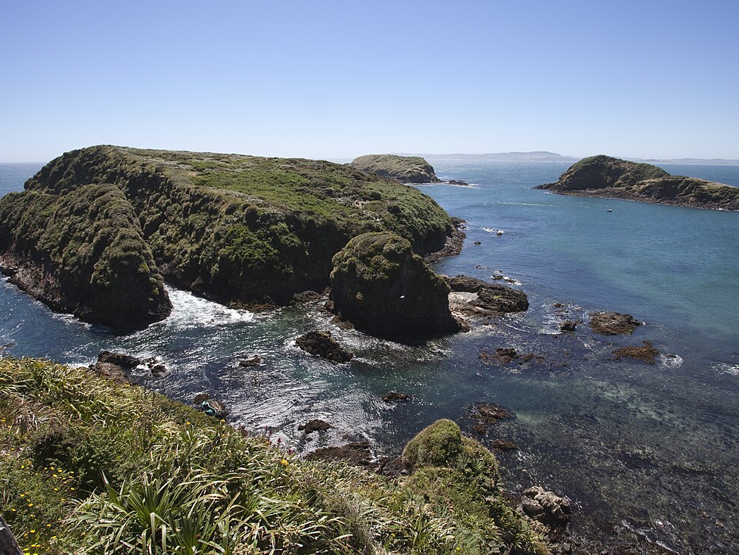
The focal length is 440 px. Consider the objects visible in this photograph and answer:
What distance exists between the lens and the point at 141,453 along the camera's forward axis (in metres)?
11.7

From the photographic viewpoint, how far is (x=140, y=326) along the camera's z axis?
131 feet

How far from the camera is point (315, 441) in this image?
25.4m

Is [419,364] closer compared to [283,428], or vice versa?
[283,428]

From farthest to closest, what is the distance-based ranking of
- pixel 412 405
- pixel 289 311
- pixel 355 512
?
pixel 289 311 > pixel 412 405 > pixel 355 512

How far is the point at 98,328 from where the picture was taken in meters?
39.4

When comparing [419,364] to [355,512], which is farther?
[419,364]

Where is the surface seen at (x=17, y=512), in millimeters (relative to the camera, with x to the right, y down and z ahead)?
(-7347, 4898, 9040)

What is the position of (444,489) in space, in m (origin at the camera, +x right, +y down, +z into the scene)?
(3.19, 9.03, 18.72)

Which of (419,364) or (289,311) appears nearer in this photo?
(419,364)

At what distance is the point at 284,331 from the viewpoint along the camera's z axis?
130 feet

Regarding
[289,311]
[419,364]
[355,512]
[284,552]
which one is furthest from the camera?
[289,311]

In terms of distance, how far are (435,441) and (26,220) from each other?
66.2 metres

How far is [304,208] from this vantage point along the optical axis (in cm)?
6175

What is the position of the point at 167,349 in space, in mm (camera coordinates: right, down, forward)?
(-16574, 5897, 35695)

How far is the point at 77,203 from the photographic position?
57.8 metres

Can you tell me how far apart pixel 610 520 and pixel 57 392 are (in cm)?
2393

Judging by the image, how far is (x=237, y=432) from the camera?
13.0 m

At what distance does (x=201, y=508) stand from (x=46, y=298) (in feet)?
153

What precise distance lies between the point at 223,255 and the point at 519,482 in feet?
126

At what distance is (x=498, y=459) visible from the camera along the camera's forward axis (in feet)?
79.9

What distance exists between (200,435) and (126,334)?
31.6 meters

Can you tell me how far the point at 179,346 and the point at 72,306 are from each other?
15.3 m
